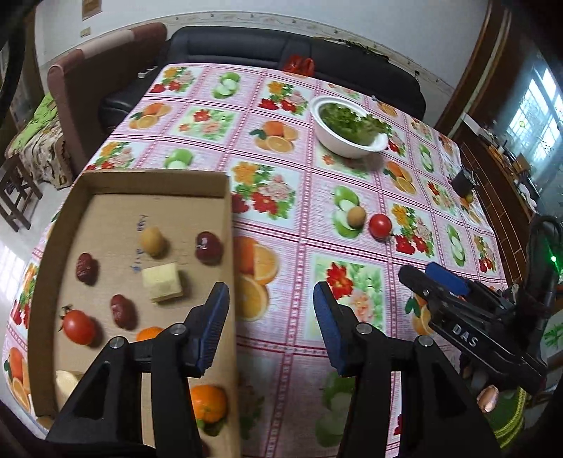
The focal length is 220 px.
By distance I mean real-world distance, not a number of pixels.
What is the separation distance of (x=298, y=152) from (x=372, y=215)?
0.149 metres

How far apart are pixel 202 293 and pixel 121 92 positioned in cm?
135.1

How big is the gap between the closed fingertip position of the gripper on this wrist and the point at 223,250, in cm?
8.9

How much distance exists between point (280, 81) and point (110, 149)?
0.359m

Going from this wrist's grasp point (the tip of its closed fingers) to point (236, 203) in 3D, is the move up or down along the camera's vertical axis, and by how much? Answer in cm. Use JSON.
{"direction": "up", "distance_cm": 6.8}

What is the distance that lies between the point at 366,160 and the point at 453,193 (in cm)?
27.6

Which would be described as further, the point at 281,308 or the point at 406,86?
the point at 406,86

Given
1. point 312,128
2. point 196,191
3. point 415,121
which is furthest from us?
point 415,121

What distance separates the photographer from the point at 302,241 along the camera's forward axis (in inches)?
9.66

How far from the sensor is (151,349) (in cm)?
6.8

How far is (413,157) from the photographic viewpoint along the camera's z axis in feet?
1.321

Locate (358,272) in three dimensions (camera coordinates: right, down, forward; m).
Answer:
(0.102, 0.049, 0.235)

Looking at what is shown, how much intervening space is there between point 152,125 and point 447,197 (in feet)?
2.039

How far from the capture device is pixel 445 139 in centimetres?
46.1

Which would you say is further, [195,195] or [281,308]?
[195,195]

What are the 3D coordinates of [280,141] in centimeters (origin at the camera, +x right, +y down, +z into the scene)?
(1.6, -14.7, 33.4)

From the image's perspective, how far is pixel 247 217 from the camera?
9.83 inches

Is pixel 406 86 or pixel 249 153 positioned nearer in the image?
pixel 249 153

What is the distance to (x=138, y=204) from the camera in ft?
0.738

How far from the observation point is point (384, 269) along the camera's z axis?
243 millimetres

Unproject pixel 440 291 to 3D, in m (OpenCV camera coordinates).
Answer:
(0.128, 0.046, 0.122)

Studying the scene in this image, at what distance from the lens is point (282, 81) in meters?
0.384

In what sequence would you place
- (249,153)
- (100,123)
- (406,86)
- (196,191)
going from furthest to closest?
(406,86), (100,123), (249,153), (196,191)

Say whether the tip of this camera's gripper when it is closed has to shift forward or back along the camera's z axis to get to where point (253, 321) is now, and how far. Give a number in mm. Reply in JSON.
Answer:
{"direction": "forward", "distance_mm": 58}

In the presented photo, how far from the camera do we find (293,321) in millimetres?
195

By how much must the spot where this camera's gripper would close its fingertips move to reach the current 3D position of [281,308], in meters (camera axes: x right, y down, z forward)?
(0.011, 0.040, 0.070)

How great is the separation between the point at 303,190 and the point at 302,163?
54mm
